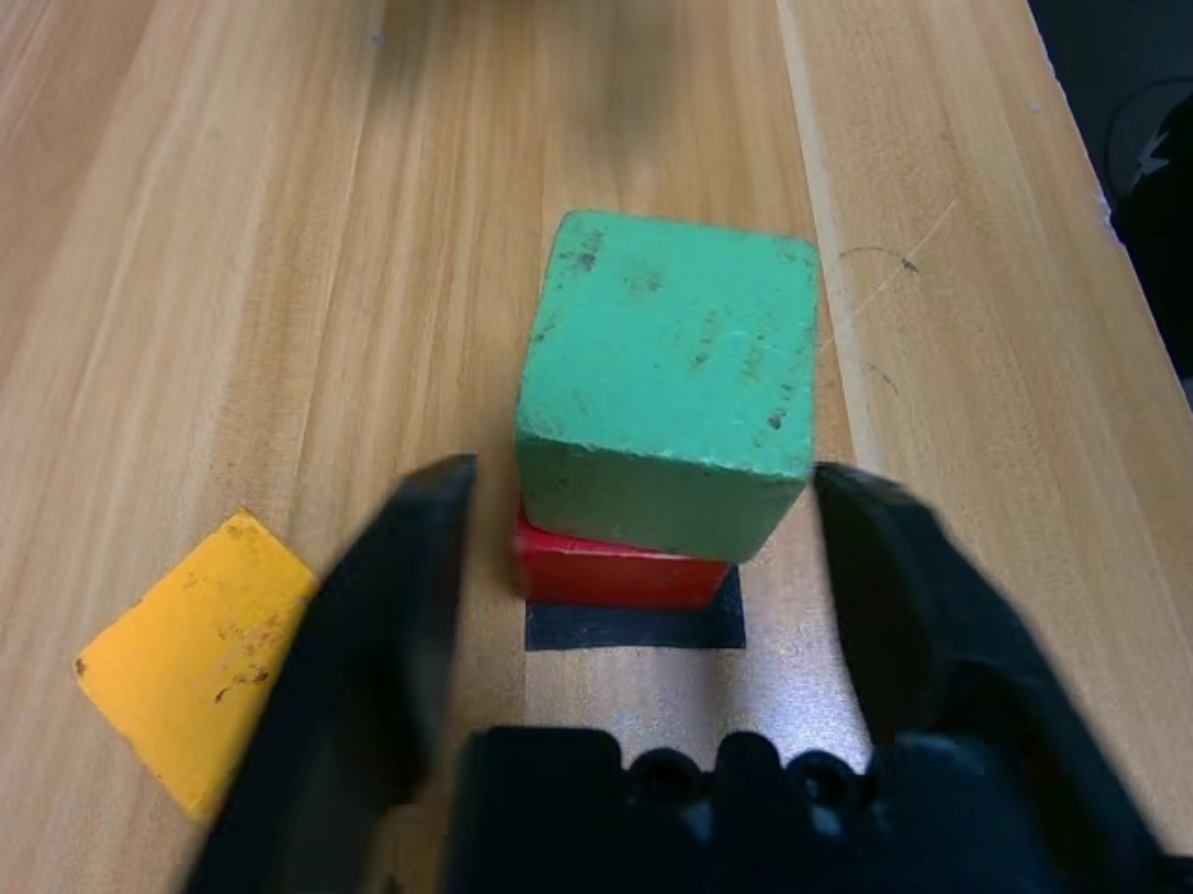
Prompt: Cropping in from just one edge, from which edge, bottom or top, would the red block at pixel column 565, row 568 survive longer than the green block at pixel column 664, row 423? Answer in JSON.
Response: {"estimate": "top"}

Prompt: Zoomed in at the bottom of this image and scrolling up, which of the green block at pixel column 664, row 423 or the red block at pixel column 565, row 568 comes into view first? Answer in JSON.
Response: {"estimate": "the red block"}

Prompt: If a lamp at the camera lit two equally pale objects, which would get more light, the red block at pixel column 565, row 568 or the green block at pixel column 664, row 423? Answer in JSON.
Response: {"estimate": "the green block"}

